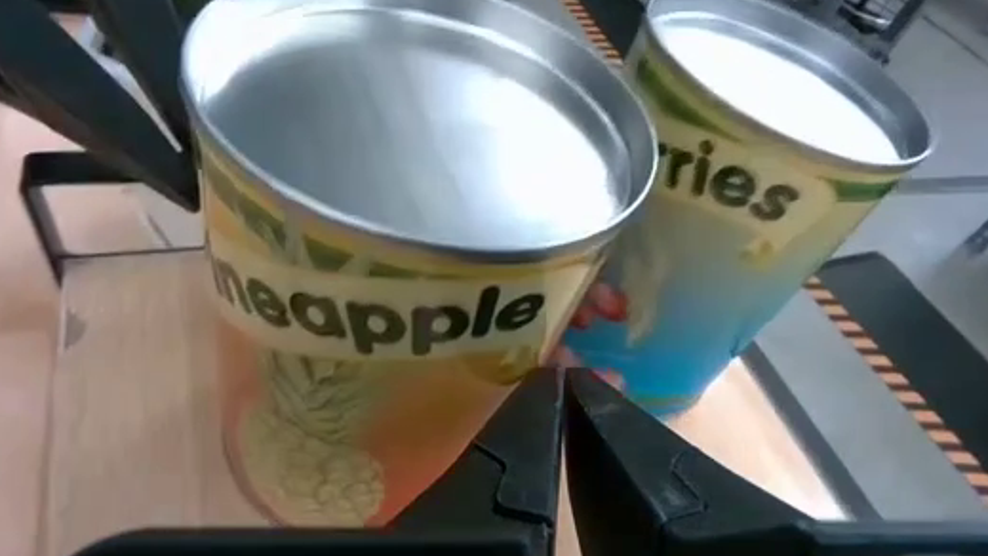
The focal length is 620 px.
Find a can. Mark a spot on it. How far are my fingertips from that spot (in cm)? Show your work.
Where the fingertips would meet: pixel (573, 402), depth ≈ 10.9 cm
Can: pixel (792, 130), depth ≈ 12.3 cm
Forward = object depth − fingertip depth = 12.3 − 10.9 = 1.4 cm
Right of the fingertips ≈ 4.5 cm
Down from the fingertips ≈ -5.2 cm
Straight-line distance = √(forward² + right² + down²) = √(1.4² + 4.5² + (-5.2)²) = 7.0 cm
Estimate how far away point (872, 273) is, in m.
2.036
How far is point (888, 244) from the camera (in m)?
2.185
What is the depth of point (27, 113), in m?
0.115
